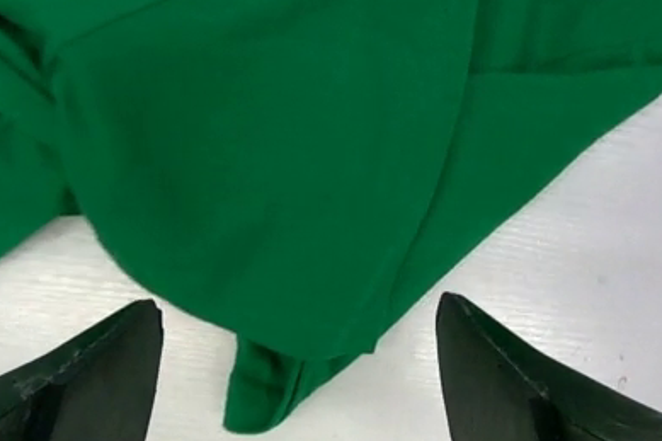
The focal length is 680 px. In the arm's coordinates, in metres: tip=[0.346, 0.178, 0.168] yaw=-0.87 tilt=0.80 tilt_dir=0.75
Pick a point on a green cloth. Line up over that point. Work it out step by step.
Green cloth: pixel (346, 41)
Spot straight below the gripper: (324, 252)
Gap right in the picture ≈ 0.010 m
Gap up in the picture ≈ 0.077 m
Picture right, in the arm's axes = (cos(yaw), sin(yaw)) = (cos(-0.87), sin(-0.87)) = (0.645, -0.764)
Picture up, in the arm's axes = (-sin(yaw), cos(yaw)) = (0.764, 0.645)
Move = gap right × picture right + gap up × picture up = 0.010 × (0.645, -0.764) + 0.077 × (0.764, 0.645) = (0.065, 0.042) m
Goal = tip + move = (0.346, 0.178) + (0.065, 0.042) = (0.411, 0.220) m
Length of the move = √(0.065² + 0.042²) = 0.077 m
Lined up already (within 0.02 m)? 0.077 ≥ 0.02, so no
